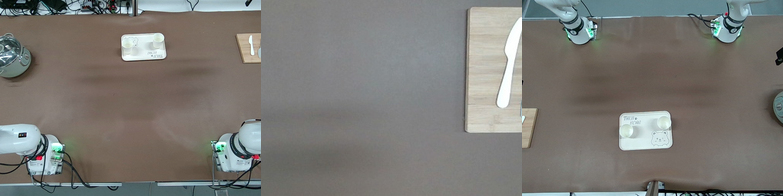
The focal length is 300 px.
Q: Give me the direct distance from the surface at 283,151 to the surface at 474,153. Answer in cm.
A: 38.0 cm.
Q: How much is the distance from the surface at 371,186 to the surface at 407,94 in cm?
A: 19.8 cm.
Q: What's the spatial distance between the surface at 504,194 and the surface at 478,49 in cm?
A: 29.7 cm.
Q: What distance is the surface at 371,186 from the camera at in cm?
A: 59.1 cm.
Q: Please report the distance between the lens and the surface at 426,40. Answer in cm.
A: 57.6 cm.
Q: How far from the camera would you say the surface at 474,153 is in cm?
A: 59.7 cm.
Q: Work out how far the surface at 283,151 is from the camera's viewpoint. Answer in cm.
A: 57.6 cm.
Q: Could you check if the surface at 407,94 is closer to the camera than 25 cm?
A: Nope.
